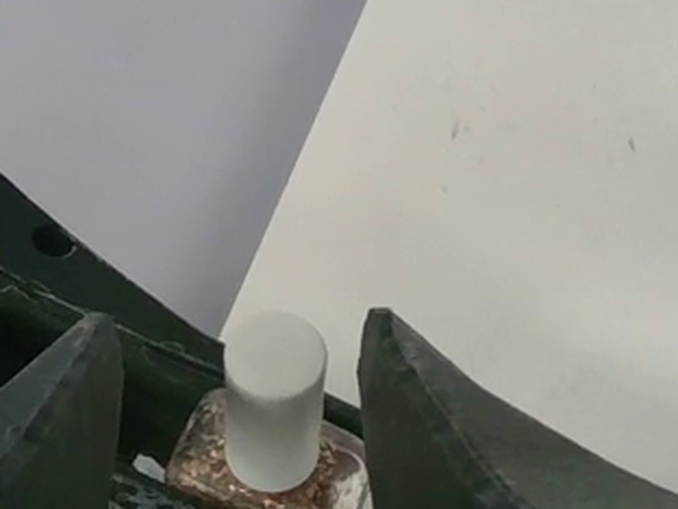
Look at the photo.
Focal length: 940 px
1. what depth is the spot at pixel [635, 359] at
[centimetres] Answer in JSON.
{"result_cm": 46.0}
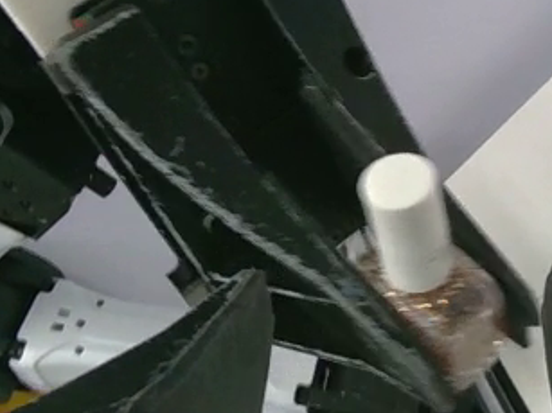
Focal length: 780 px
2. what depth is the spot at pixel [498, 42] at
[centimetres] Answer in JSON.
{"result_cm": 74.5}
